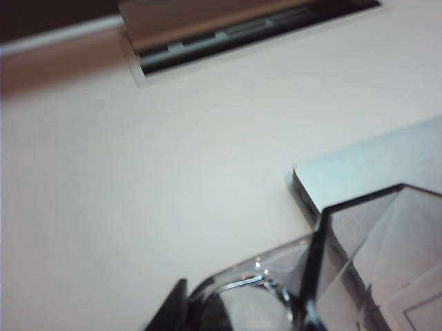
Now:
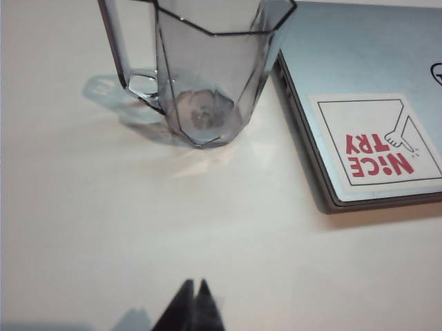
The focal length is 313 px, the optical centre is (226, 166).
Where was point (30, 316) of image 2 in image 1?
out of view
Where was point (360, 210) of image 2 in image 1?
out of view
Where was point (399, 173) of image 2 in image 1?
out of view
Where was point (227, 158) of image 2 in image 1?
out of view
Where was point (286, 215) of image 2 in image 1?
out of view
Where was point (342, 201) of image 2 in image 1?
out of view
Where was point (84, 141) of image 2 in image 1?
out of view
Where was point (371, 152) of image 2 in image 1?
out of view
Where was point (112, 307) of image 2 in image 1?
out of view
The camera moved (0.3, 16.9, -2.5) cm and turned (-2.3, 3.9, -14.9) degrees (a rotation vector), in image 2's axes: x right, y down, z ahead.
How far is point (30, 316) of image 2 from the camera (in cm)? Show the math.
Same point in image 1: out of view, so can't triangulate
Depth by eye ≈ 16.5 cm
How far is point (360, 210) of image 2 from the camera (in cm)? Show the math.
Same point in image 1: out of view, so can't triangulate
Depth by eye ≈ 22.8 cm
